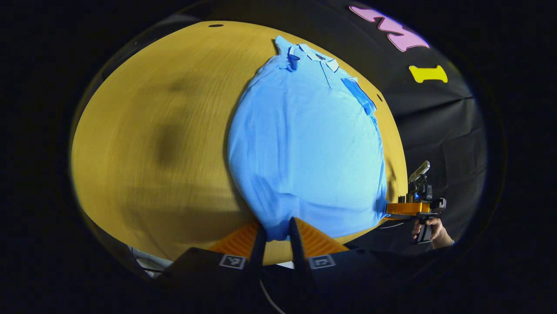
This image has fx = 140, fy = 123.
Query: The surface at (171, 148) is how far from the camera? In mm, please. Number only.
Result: 104
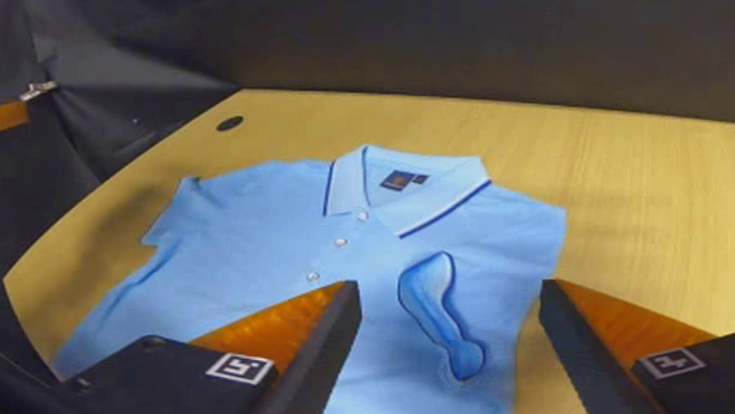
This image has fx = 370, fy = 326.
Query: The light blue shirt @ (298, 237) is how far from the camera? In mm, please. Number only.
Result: 353
